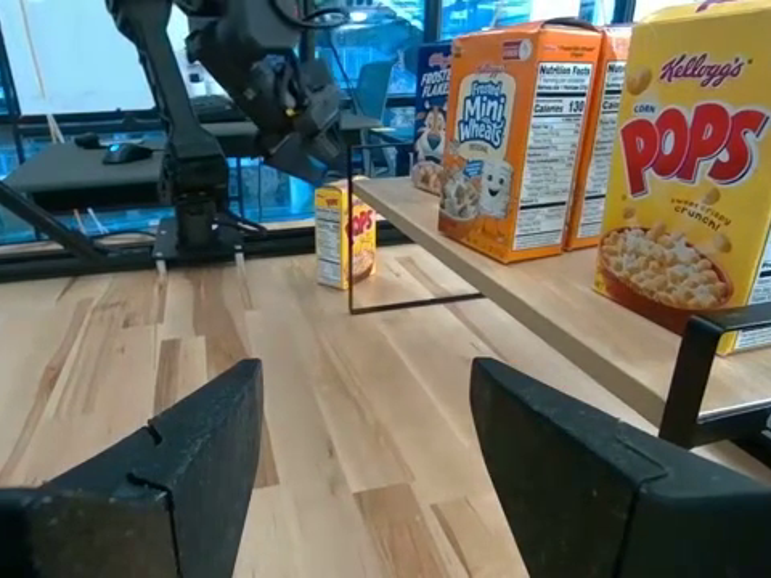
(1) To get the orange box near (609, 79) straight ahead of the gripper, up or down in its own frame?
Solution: up
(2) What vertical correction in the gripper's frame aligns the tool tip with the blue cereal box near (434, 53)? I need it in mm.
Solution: up by 88 millimetres
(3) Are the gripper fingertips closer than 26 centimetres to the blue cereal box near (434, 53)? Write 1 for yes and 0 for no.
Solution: 0
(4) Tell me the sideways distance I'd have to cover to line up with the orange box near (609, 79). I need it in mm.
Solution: right by 138 millimetres
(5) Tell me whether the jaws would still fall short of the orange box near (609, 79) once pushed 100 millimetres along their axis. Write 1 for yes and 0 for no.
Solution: 1
